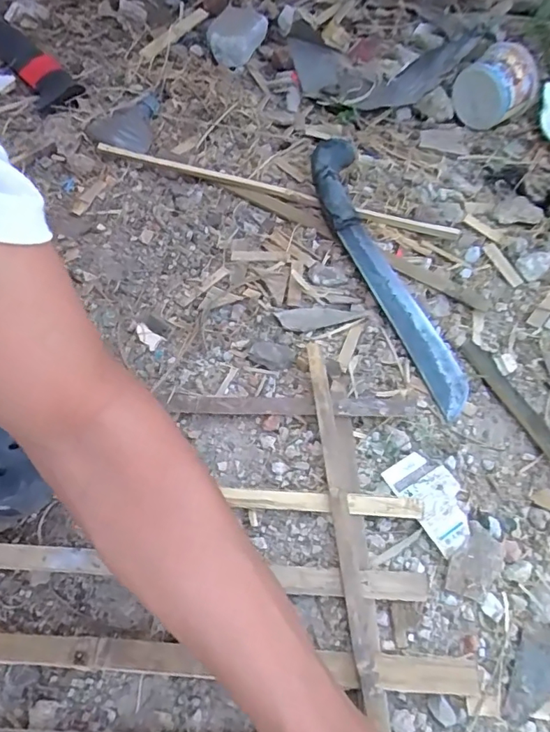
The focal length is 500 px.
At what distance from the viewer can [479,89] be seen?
0.724 meters

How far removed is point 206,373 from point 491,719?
37.4 cm

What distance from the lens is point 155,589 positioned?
0.910 feet

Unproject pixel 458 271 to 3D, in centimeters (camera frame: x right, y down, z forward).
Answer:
(22.0, -11.4, 60.0)

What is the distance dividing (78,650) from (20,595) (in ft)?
0.274

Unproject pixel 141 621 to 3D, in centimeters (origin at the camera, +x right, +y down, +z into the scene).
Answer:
(-10.7, 20.5, 40.0)

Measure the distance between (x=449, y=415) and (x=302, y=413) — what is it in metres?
0.152

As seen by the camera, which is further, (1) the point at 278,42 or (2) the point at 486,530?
(1) the point at 278,42

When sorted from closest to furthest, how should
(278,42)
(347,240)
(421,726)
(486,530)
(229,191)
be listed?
(421,726) < (486,530) < (347,240) < (229,191) < (278,42)

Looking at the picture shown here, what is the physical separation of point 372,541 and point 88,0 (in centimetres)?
103.9

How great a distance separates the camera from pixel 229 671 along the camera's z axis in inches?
10.99

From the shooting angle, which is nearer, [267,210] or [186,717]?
[186,717]

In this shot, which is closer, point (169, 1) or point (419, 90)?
point (419, 90)

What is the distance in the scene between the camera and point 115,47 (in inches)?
33.94

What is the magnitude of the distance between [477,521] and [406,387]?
0.480ft

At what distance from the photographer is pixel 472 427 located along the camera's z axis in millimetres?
500

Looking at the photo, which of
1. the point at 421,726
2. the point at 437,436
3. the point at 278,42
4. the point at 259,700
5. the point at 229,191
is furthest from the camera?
the point at 278,42

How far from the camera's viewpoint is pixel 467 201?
66.4cm

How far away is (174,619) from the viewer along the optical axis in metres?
0.280

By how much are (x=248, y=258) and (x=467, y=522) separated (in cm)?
37.5

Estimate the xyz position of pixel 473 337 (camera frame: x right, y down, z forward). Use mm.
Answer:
(219, -32, 551)

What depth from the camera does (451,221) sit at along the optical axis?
25.04 inches

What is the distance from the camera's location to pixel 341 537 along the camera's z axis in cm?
41.1
